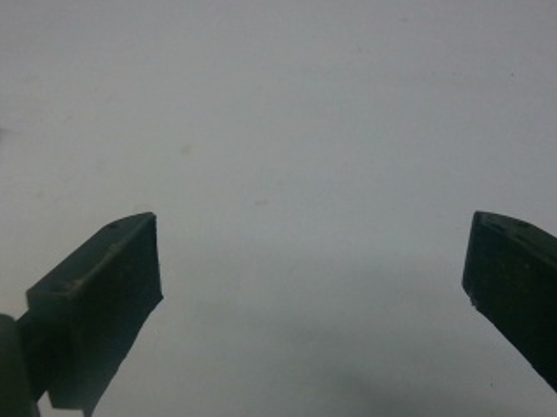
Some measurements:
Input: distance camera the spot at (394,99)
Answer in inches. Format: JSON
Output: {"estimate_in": 8.9}
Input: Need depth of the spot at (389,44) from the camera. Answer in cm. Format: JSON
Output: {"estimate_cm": 26.7}
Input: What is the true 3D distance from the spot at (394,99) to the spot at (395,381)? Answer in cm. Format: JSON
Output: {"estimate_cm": 16.0}
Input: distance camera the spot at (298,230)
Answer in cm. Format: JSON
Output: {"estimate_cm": 17.1}
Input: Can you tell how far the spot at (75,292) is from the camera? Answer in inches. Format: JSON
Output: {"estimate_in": 2.5}
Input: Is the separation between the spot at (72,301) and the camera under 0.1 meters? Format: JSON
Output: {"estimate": true}
